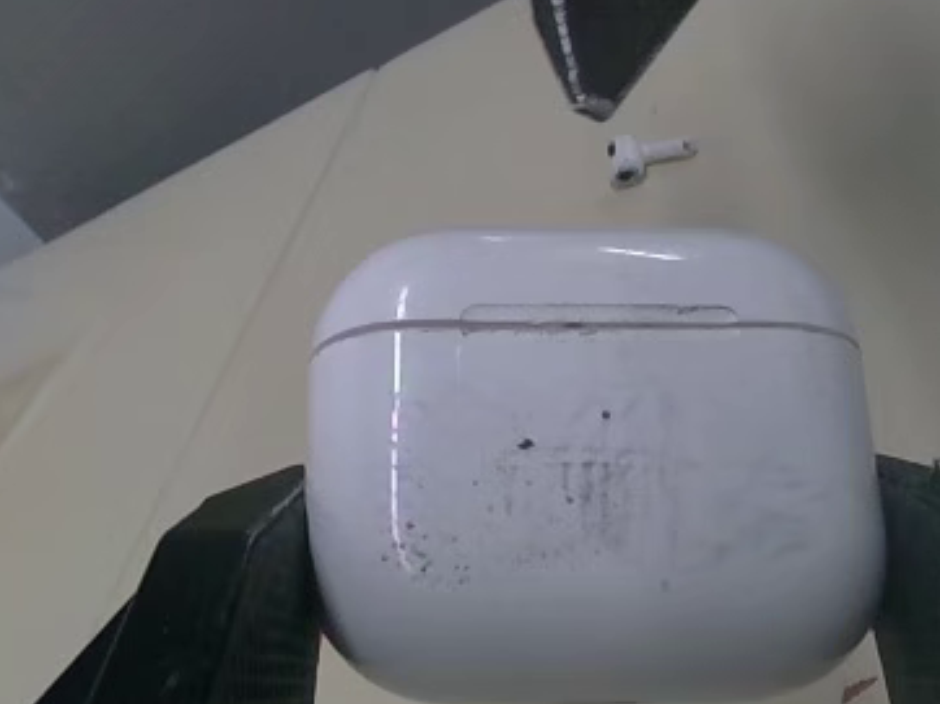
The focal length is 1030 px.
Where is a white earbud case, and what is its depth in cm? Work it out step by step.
Pixel: (595, 458)
Opposite edges: (309, 472), (873, 463)
Size in the image = √((873 − 309)² + (472 − 463)²) = 564 px
Real size ≈ 4.9 cm
Depth = focal length × real size ÷ size in the image = 1030 × 4.9 ÷ 564 = 8.9 cm
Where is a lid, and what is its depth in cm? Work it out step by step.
Pixel: (445, 276)
Opposite edges: (338, 290), (826, 283)
Size in the image = √((826 − 338)² + (290 − 283)²) = 488 px
Real size ≈ 4.5 cm
Depth = focal length × real size ÷ size in the image = 1030 × 4.5 ÷ 488 = 9.5 cm
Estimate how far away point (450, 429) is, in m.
0.09
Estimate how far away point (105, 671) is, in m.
0.07
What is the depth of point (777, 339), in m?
0.09
